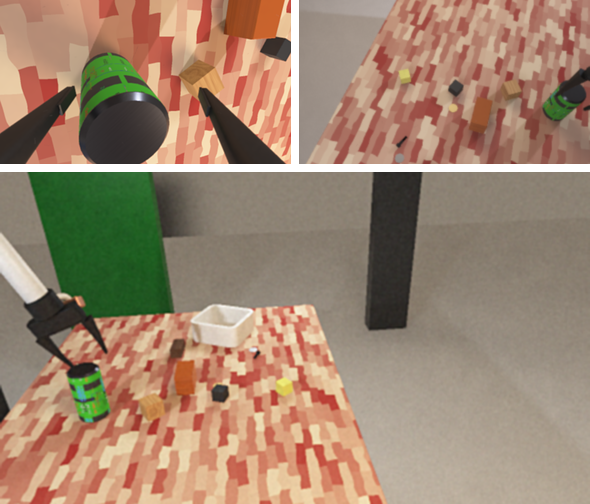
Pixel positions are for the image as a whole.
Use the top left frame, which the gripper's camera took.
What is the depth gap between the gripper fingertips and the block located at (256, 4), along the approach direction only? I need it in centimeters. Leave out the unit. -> 13.2
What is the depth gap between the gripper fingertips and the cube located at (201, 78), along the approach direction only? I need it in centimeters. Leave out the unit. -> 11.1
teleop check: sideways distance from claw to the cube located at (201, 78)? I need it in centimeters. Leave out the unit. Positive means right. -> 7.5
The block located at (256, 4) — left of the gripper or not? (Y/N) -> N
